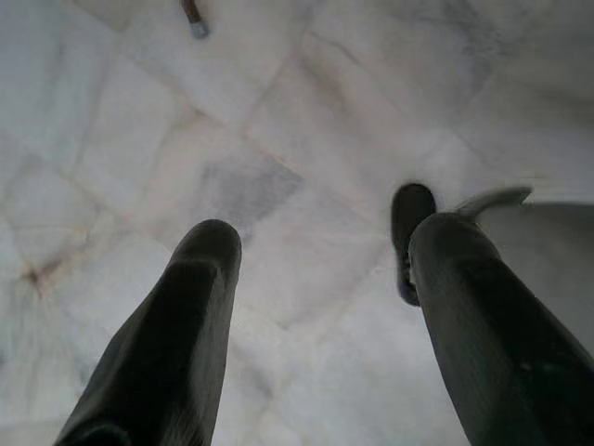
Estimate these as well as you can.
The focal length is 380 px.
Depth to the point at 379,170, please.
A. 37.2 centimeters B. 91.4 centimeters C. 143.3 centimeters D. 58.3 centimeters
D
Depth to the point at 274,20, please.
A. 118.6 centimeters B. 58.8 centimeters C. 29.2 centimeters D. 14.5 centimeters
B
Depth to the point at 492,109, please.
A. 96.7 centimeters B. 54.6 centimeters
B
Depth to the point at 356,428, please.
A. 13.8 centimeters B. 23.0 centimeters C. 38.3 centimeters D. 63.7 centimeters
D
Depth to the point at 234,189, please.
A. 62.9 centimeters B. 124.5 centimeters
A
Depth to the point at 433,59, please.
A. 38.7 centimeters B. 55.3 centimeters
B
